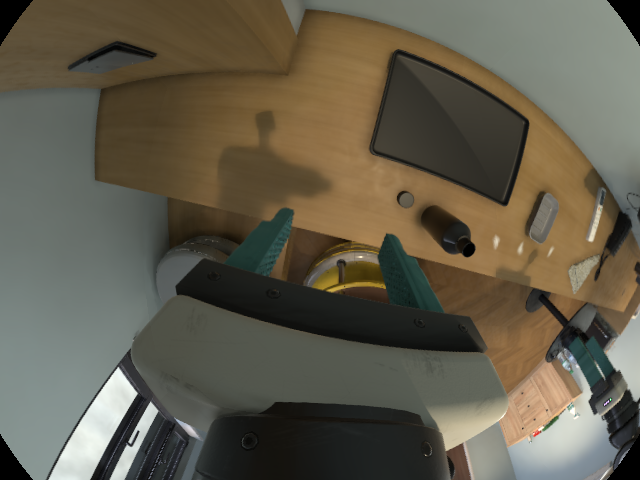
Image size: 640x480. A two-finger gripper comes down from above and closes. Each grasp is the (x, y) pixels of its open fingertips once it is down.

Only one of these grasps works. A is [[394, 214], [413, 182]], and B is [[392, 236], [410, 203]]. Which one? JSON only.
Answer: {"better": "A", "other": "finger_hits_object"}

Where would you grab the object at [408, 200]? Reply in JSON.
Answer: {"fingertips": [[396, 208], [412, 188]]}

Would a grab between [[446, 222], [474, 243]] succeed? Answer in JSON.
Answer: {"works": true}

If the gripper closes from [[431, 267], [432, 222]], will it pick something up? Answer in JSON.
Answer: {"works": false, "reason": "misses"}

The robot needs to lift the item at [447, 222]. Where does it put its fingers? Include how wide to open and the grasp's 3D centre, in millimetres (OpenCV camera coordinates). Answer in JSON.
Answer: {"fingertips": [[442, 261], [472, 217]], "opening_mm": 82, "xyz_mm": [211, 0, 301]}

